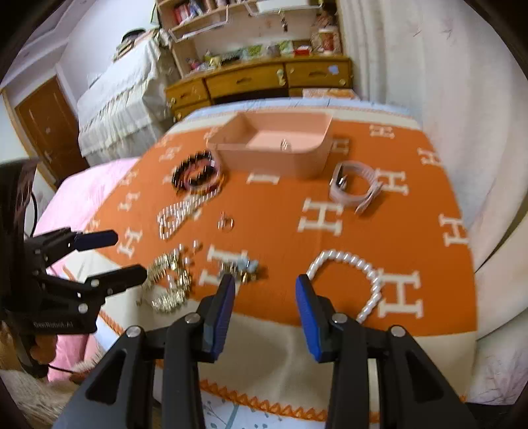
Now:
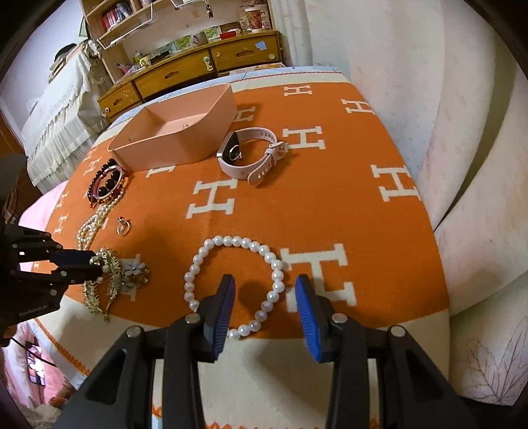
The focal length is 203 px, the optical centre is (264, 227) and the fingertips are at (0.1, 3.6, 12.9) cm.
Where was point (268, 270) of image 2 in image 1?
[368, 284]
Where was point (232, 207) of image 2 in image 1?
[340, 229]
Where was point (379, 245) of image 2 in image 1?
[440, 277]
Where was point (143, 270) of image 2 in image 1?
[256, 268]
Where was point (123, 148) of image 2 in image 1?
[228, 150]
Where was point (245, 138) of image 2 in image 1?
[349, 172]
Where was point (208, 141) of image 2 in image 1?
[315, 165]
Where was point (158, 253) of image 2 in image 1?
[268, 255]
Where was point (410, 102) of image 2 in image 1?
[472, 164]
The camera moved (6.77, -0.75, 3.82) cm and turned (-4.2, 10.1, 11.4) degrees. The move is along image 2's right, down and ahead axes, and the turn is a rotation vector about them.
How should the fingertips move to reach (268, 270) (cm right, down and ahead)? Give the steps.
In image 1: (368, 284)
Lens distortion: too large to triangulate
Estimated depth ≈ 13.9 cm
Right of the camera = (x − centre x) × depth / focal length = (268 − 264) × 13.9 / 203 = 0.3 cm
Down from the camera = (y − centre y) × depth / focal length = (270 − 227) × 13.9 / 203 = 2.9 cm
From the fingertips = (right, down, depth) − fingertips = (0.3, 2.9, 13.9) − (0.1, 3.6, 12.9) = (0.2, -0.7, 1.0) cm
Between the fingers? maybe
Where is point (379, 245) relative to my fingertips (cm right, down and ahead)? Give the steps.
In image 1: (440, 277)
Lens distortion: too large to triangulate
Estimated depth ≈ 13.2 cm
Right of the camera ≈ 8.5 cm
Down from the camera ≈ 1.3 cm
From the fingertips = (right, down, depth) − fingertips = (8.5, 1.3, 13.2) − (0.1, 3.6, 12.9) = (8.4, -2.3, 0.3) cm
Between the fingers? no
